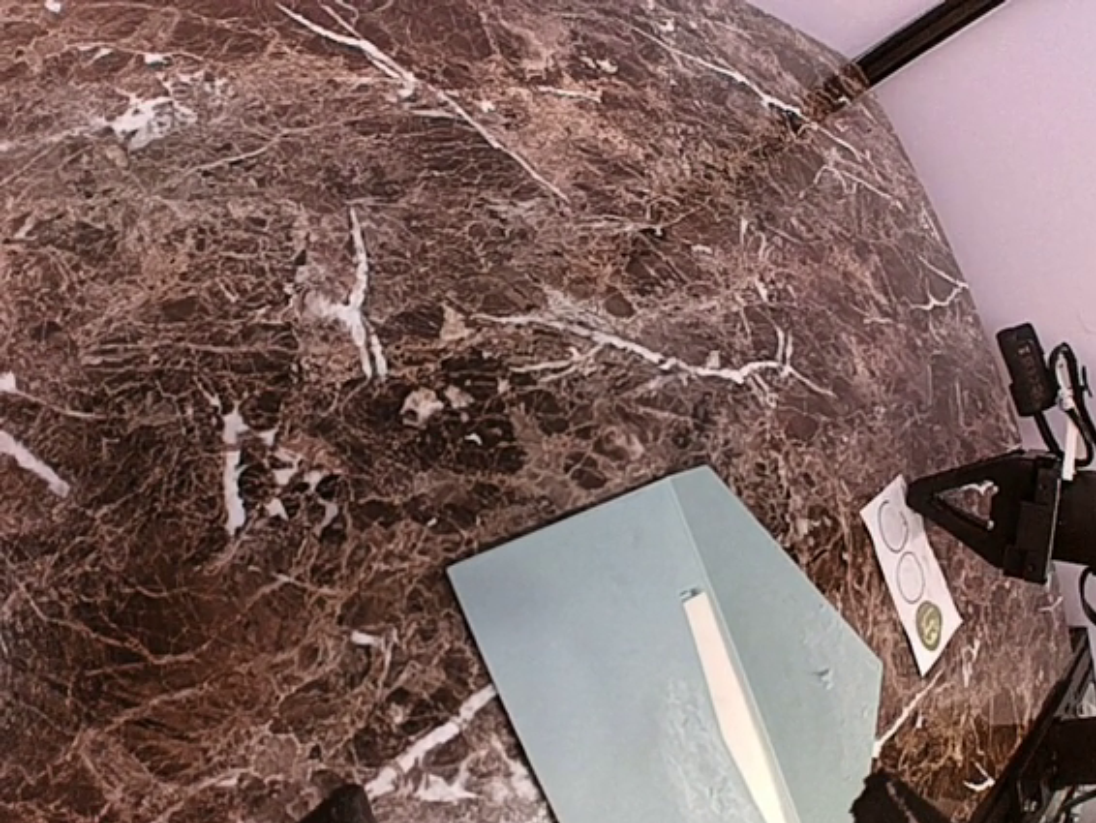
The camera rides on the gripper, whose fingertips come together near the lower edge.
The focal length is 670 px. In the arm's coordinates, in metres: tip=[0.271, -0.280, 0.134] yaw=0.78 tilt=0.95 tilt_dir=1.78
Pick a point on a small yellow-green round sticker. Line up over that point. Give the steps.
Small yellow-green round sticker: pixel (926, 614)
Where the gripper would land: (380, 751)
Error right in the picture ≈ 0.338 m
Error up in the picture ≈ 0.056 m
Picture right, in the arm's axes = (cos(yaw), sin(yaw)) = (cos(0.78), sin(0.78)) = (0.711, 0.703)
Picture up, in the arm's axes = (-sin(yaw), cos(yaw)) = (-0.703, 0.711)
Move = error right · picture right + error up · picture up = 0.338 · (0.711, 0.703) + 0.056 · (-0.703, 0.711) = (0.201, 0.277) m
Target = tip + move = (0.271, -0.280) + (0.201, 0.277) = (0.472, -0.003) m
Distance to move = √(0.201² + 0.277²) = 0.342 m
Lined up before moving (within 0.02 m)? 0.342 ≥ 0.02, so no
